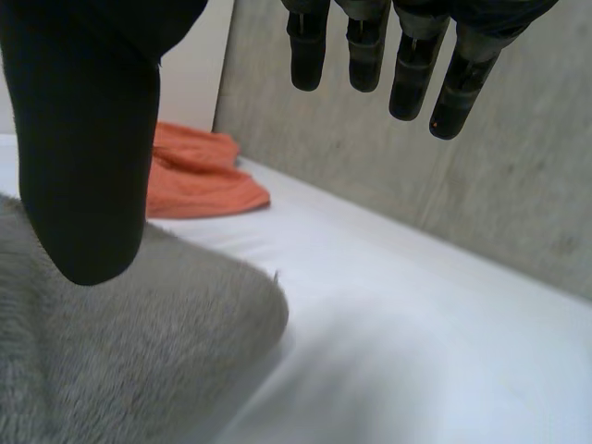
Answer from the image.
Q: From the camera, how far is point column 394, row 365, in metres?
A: 0.279
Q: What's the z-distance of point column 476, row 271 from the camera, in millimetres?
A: 537
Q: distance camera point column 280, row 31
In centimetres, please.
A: 79.0
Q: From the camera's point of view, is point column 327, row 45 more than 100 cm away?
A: nope
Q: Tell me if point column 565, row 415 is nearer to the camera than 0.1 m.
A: nope
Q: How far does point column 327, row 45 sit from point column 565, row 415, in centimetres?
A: 68.5
